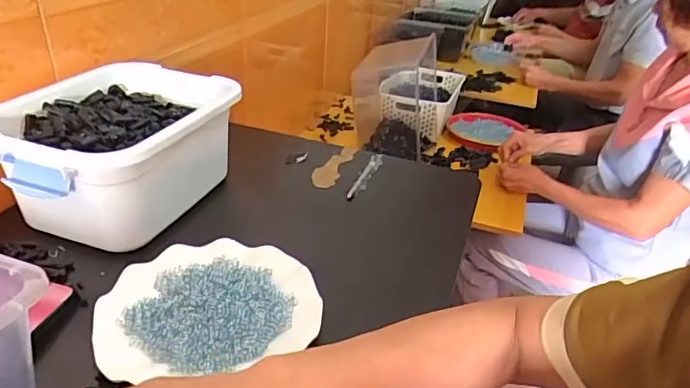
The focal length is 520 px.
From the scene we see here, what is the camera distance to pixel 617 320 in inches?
12.04

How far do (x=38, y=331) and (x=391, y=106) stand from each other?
3.288ft

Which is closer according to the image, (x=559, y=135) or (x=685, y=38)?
(x=685, y=38)

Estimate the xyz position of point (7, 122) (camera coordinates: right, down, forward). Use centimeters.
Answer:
(-33.9, -7.1, 52.2)

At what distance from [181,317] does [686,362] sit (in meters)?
0.354

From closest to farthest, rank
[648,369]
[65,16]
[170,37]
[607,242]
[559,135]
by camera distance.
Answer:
[648,369] → [65,16] → [170,37] → [607,242] → [559,135]

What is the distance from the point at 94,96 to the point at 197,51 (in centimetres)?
29.8

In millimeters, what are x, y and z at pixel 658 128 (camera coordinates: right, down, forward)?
(537, -112, 901)

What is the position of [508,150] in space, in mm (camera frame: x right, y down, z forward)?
(363, -96, 1165)

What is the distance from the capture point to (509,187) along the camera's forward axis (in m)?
1.110

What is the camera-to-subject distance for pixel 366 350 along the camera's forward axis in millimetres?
354

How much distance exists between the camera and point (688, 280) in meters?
0.282

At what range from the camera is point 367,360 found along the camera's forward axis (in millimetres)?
347

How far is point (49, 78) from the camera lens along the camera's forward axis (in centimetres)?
60.9

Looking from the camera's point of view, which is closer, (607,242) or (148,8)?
(148,8)

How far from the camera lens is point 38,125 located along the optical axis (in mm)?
544

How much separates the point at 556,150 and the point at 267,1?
707 mm

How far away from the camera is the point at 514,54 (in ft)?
6.035

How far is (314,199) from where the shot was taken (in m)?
0.662

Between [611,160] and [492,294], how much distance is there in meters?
0.380

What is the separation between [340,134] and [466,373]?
102.0cm

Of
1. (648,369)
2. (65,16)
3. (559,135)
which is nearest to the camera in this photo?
(648,369)

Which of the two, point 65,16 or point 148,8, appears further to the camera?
point 148,8
